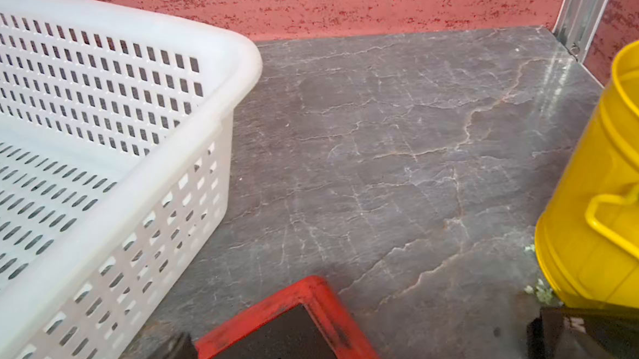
1. If every pixel's x were replaced by width minus x, which side would the basket at (45, 108) land on, left or right?
Right.
2. Would nudging the camera rightward bring the basket at (45, 108) closer to the middle of the view?
No.
